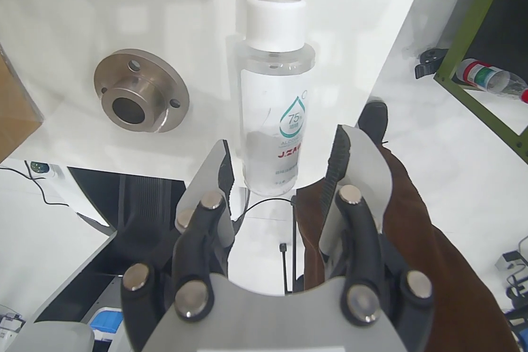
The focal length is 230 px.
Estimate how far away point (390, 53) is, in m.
0.713
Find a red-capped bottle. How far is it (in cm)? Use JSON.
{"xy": [497, 82], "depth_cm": 54.5}
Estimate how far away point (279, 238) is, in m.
1.459
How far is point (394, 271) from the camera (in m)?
0.066
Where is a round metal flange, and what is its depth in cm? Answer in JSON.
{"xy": [140, 90], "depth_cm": 12.5}
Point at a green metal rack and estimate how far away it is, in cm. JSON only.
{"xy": [509, 45], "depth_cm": 56.9}
